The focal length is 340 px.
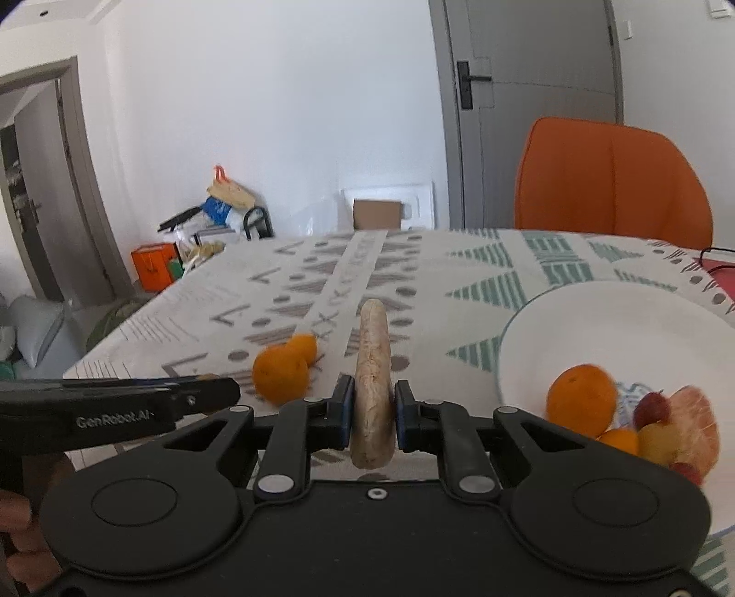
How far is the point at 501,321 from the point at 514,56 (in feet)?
4.890

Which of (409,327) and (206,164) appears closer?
(409,327)

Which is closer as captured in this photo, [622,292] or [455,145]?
[622,292]

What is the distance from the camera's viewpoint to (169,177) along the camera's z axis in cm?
182.7

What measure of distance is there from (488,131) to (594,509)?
5.272 feet

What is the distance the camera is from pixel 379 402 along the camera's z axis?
0.113 meters

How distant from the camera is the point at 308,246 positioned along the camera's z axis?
18.12 inches

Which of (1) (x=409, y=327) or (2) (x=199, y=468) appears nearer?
(2) (x=199, y=468)

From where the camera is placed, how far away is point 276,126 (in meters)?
1.555

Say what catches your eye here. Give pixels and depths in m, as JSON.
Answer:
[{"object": "banana", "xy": [373, 381], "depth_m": 0.121}, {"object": "plate", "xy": [573, 316], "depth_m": 0.213}]

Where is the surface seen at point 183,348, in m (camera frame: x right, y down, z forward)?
(-0.179, 0.042, 0.280)

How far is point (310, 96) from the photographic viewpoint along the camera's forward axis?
4.742 feet

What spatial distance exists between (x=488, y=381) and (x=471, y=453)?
0.151 m

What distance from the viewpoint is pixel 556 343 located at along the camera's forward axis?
0.201m

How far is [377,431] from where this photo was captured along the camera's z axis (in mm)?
106

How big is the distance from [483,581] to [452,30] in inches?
66.43

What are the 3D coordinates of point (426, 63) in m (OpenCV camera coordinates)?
(0.222, -1.077, 1.253)

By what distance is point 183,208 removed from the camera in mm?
1927
